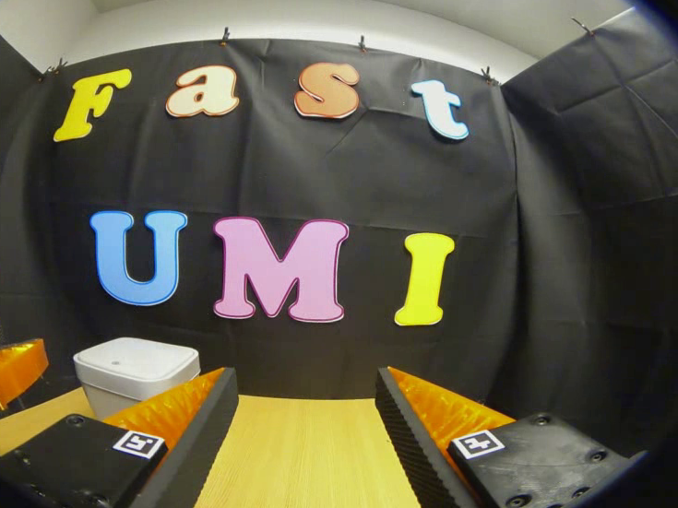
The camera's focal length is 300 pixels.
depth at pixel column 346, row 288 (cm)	80.3
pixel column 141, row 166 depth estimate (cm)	67.4
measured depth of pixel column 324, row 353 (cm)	82.4
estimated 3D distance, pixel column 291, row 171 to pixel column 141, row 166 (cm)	44.8
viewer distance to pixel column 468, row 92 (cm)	88.6
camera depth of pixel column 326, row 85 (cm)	77.5
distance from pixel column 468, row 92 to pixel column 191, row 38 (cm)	107.4
